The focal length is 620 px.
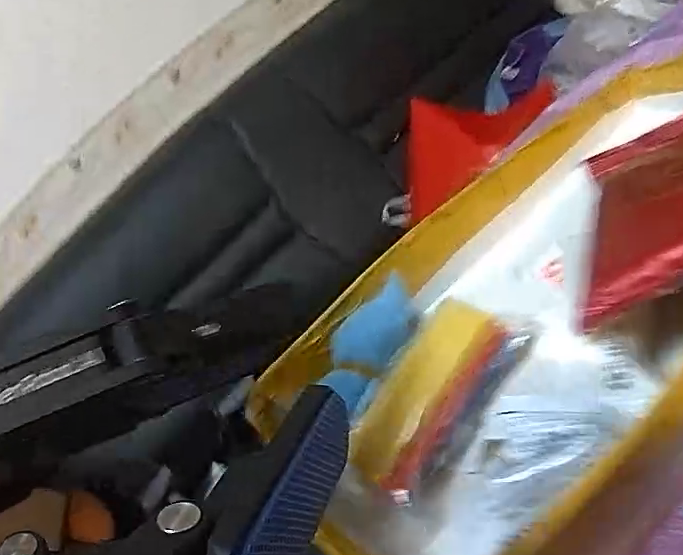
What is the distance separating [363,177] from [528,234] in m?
0.848

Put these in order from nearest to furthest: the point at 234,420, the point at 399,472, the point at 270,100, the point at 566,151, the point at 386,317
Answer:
the point at 399,472
the point at 386,317
the point at 566,151
the point at 234,420
the point at 270,100

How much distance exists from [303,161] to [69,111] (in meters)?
0.556

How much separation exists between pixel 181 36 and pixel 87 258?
0.506 m

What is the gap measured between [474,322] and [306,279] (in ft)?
3.035

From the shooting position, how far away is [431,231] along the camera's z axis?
0.316m

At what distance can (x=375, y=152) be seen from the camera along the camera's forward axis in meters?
1.190

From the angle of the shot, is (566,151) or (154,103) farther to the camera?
(154,103)

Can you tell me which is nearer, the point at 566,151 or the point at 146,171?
the point at 566,151

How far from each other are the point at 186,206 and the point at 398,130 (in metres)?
0.444

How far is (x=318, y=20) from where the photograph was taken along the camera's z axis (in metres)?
1.246

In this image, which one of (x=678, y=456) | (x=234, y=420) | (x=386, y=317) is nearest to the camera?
(x=678, y=456)

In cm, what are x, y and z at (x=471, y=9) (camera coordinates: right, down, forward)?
(25.5, -56.7, 120.3)

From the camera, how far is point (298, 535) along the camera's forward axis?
3.73 inches

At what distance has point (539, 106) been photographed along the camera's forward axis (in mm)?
851

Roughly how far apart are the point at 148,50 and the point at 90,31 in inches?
5.68

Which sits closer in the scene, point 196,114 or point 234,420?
point 234,420

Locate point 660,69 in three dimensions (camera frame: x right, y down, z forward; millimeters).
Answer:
(180, -121, 308)

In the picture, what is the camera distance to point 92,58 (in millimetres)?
1215

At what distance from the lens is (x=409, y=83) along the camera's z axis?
120.4 centimetres

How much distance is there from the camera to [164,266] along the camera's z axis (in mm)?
1173

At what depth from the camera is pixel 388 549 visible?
0.706 ft

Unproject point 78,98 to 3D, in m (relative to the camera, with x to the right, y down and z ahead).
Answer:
(-0.594, -0.360, 1.227)
